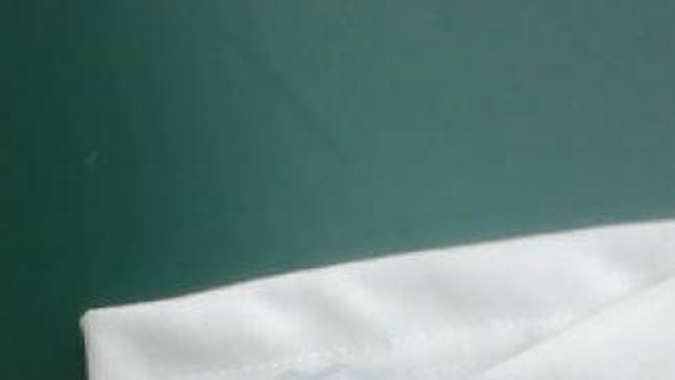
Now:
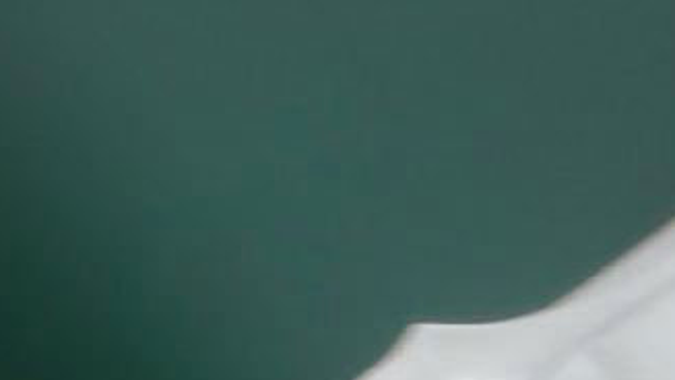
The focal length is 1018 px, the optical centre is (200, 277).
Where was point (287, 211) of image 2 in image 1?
out of view
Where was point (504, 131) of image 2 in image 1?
out of view
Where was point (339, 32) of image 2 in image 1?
out of view
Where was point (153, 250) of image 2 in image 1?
out of view
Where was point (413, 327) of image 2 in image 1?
out of view
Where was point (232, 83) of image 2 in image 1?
out of view
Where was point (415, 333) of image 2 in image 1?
out of view
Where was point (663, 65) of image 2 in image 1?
out of view
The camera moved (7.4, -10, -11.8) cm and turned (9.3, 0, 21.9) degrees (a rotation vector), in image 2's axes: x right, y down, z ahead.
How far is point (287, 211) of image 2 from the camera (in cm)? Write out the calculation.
Same point in image 1: out of view, so can't triangulate
Depth ≈ 30.7 cm
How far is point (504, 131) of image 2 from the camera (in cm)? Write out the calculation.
Same point in image 1: out of view, so can't triangulate
Depth ≈ 30.0 cm
